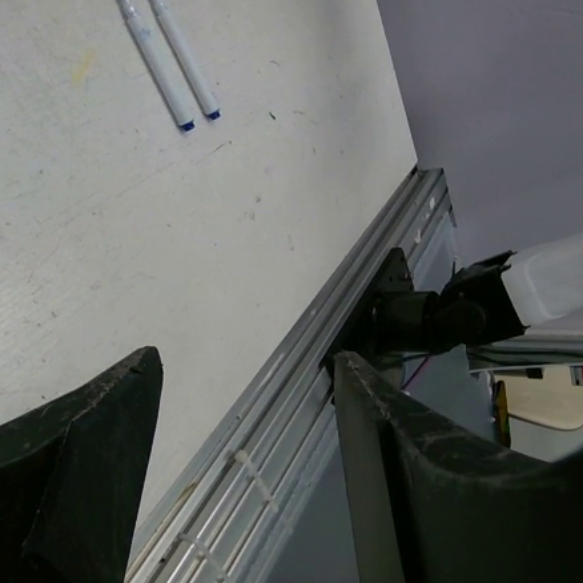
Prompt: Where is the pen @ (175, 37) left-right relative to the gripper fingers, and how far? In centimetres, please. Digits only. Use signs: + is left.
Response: +5.3

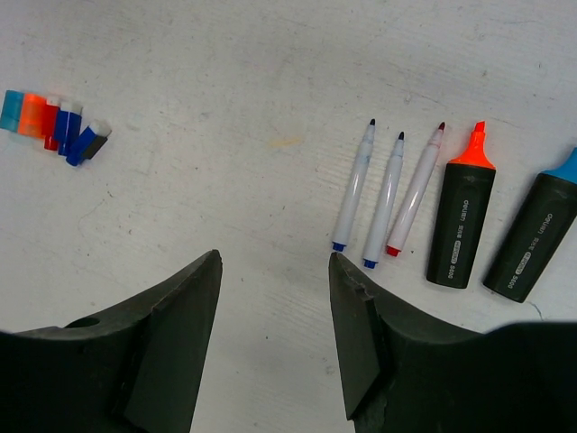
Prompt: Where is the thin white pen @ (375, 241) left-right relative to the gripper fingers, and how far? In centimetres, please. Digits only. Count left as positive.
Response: -6.0

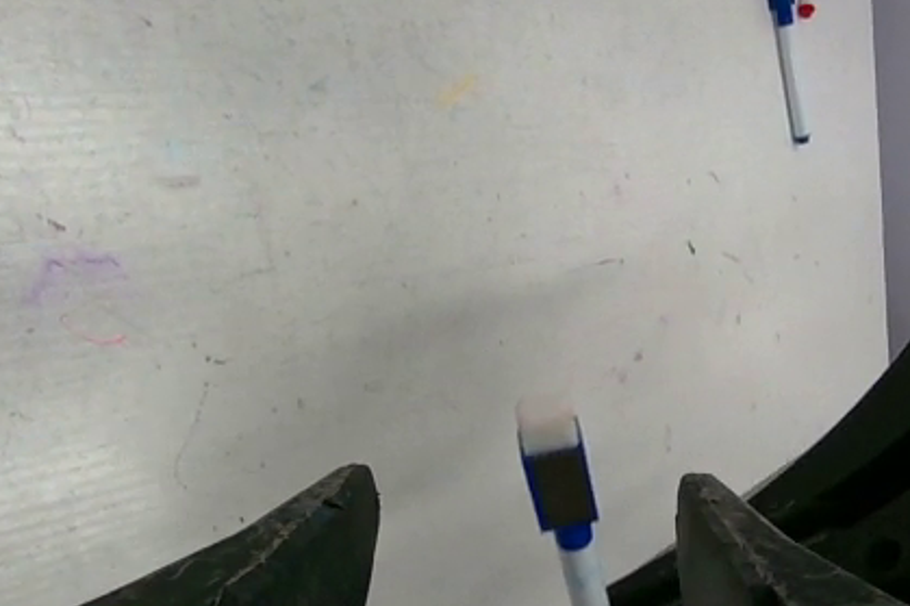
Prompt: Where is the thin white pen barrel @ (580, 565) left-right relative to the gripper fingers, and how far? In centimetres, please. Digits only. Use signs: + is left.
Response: -1.2

